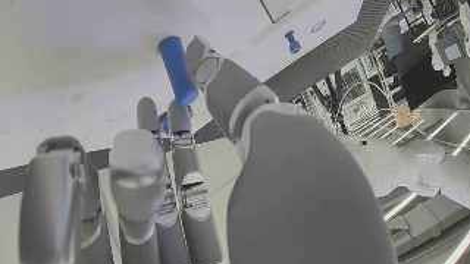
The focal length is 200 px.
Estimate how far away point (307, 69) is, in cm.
42.9
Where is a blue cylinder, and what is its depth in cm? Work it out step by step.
Location: (171, 49)
Endpoints: (167, 39), (189, 103)
Size in pixels = sqrt((189 - 167)**2 + (103 - 39)**2) = 68 px
Physical size ~ 4.3 cm
Distance = focal length * physical size / size in pixels = 200 * 4.3 / 68 = 12.6 cm
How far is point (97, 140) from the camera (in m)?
0.231
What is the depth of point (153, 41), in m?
0.133
